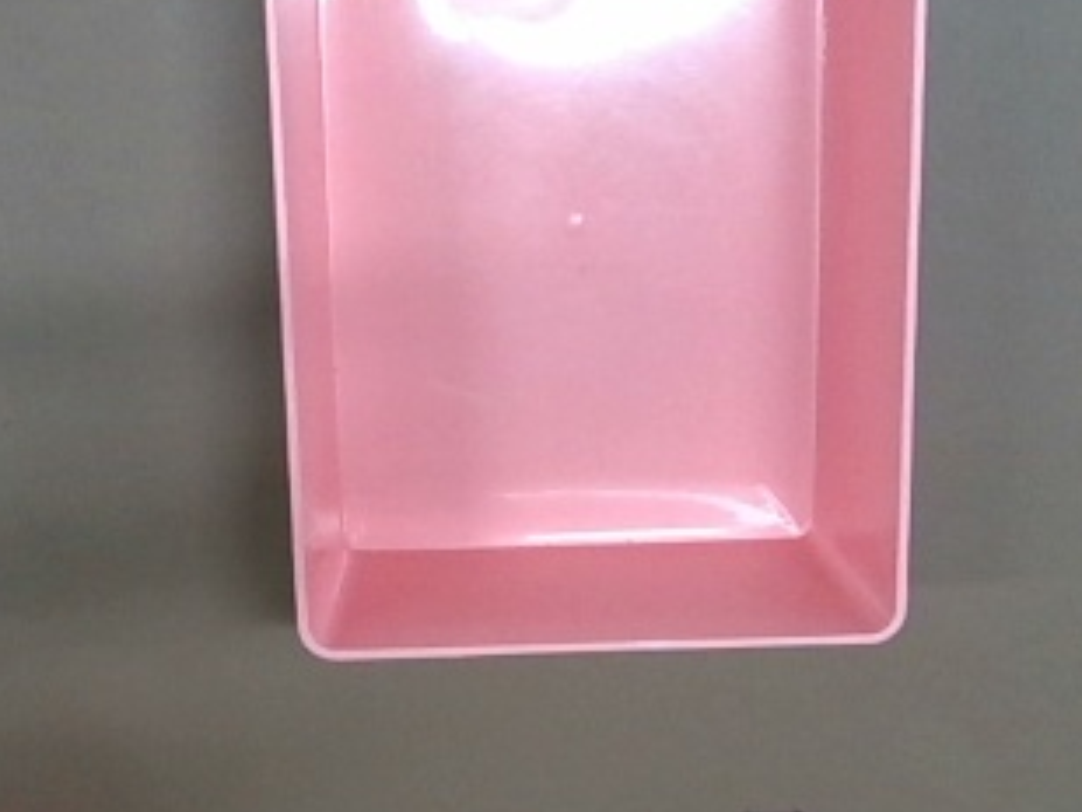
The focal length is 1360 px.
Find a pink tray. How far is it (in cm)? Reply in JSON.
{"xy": [604, 50], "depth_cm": 59.4}
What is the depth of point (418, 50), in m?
0.595
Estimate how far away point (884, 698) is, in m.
0.650
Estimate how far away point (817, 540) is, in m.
0.618
